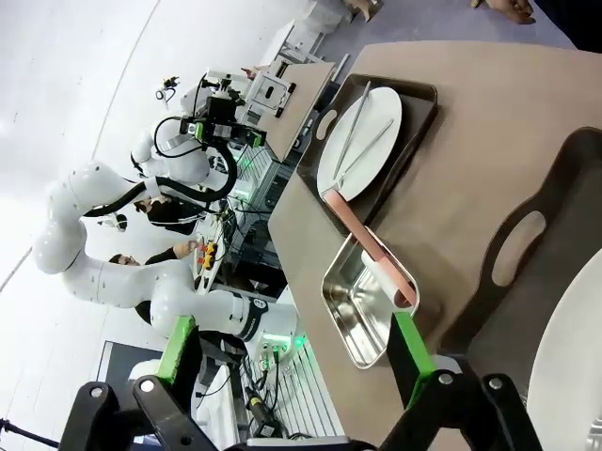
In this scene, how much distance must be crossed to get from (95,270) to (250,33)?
4287 mm

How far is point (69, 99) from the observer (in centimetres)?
365.9

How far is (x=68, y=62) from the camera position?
3.43 m

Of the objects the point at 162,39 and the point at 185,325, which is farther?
the point at 162,39

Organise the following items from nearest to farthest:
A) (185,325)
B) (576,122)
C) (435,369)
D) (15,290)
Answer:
(435,369), (185,325), (576,122), (15,290)

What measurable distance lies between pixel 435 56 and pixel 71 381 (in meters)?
2.97

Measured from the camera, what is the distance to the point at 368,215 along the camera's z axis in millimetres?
551

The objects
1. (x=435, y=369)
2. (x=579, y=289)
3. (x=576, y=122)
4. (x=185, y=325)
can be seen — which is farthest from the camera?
(x=576, y=122)

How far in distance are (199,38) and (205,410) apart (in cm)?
431.7

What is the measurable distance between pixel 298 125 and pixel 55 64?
13.245ft

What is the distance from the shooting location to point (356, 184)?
601mm

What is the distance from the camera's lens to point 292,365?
877mm

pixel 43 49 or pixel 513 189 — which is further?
pixel 43 49

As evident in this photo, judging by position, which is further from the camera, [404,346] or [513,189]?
[513,189]

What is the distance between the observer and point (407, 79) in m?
0.59

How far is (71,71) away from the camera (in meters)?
3.50

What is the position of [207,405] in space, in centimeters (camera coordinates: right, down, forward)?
(-37.2, 68.8, 120.1)

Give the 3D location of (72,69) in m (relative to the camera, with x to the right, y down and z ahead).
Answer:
(-3.058, -2.171, 3.498)

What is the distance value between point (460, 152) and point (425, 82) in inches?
7.66

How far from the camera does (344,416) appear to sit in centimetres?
44.1

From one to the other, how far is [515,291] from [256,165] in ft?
6.27

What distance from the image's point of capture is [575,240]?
24.5cm

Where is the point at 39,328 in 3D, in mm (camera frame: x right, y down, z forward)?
(-2271, 842, 2266)
